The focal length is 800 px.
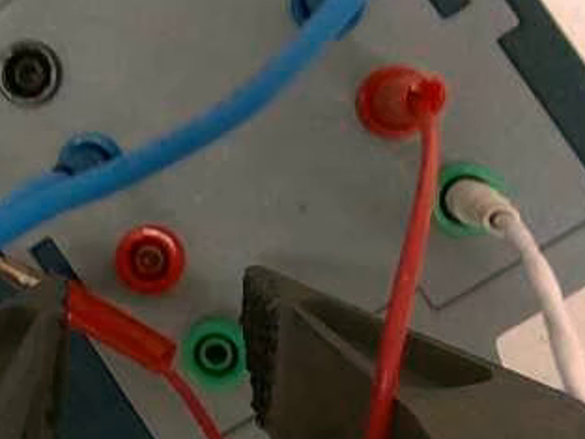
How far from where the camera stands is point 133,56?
0.508 feet

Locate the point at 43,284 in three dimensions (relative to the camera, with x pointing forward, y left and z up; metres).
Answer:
(0.126, 0.041, -0.011)

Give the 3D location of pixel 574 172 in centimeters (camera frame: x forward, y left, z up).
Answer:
(16.0, -5.0, 0.9)

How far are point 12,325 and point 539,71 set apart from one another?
0.106 m

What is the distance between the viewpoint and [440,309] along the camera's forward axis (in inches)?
6.42

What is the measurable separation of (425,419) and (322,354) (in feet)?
0.074

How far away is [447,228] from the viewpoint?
160mm

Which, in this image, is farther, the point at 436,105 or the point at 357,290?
the point at 357,290

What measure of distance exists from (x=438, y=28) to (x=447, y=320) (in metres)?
0.055

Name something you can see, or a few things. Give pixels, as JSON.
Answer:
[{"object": "red socket", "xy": [391, 101]}]

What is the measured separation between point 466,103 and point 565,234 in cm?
3.0

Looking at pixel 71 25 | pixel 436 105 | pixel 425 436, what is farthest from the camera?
pixel 71 25

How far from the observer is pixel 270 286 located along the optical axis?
0.130 meters

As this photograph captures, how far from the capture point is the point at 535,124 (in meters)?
0.159

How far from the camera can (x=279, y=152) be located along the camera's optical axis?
0.158 m

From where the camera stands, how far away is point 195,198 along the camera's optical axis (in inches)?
6.26

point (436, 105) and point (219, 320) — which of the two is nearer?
point (436, 105)

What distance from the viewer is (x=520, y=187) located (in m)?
0.160
